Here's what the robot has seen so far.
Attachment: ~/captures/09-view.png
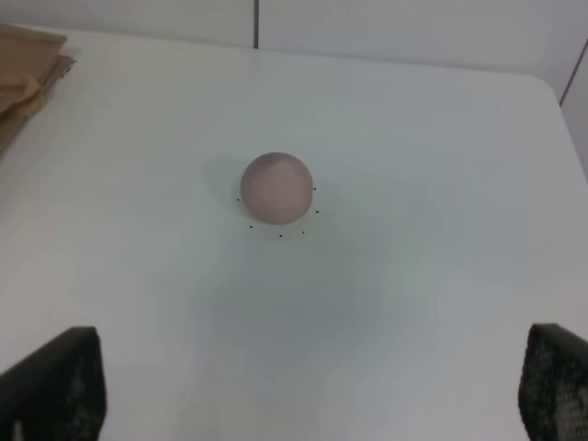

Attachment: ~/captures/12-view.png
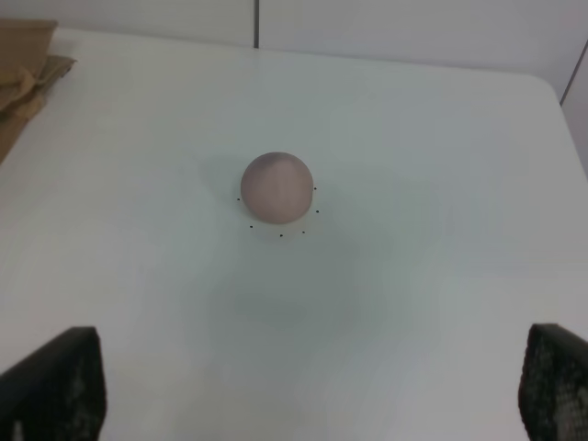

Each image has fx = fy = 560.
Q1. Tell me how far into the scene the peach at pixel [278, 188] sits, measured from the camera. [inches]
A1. 19.0

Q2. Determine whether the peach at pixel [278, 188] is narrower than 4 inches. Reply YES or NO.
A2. YES

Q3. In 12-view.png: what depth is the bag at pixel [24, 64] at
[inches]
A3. 24.2

